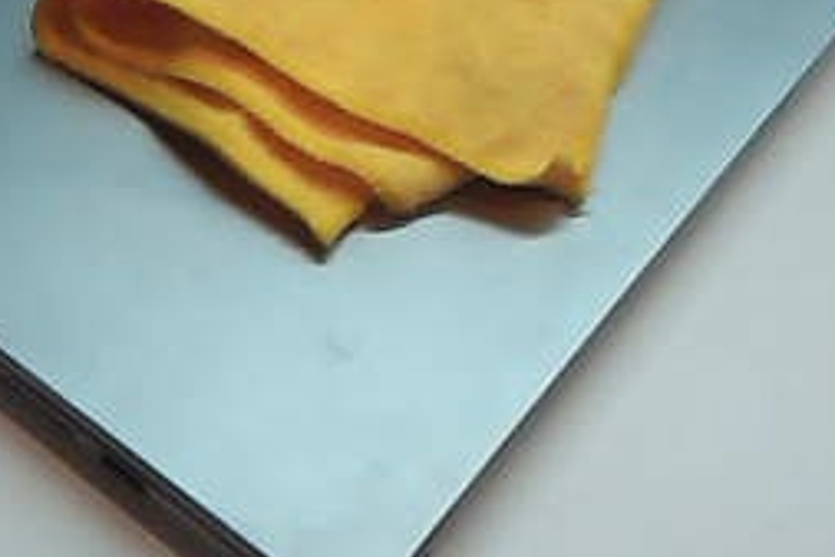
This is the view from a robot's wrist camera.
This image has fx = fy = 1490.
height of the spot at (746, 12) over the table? Its height is 2.2 cm.
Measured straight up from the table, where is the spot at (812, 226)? It's 0.0 cm up.
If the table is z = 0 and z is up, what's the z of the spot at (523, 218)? It's 2.2 cm up.
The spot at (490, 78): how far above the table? It's 4.1 cm up.
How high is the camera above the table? The camera is at 31.4 cm.
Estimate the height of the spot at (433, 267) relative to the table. It's 2.2 cm up.
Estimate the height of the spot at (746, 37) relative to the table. It's 2.2 cm up.
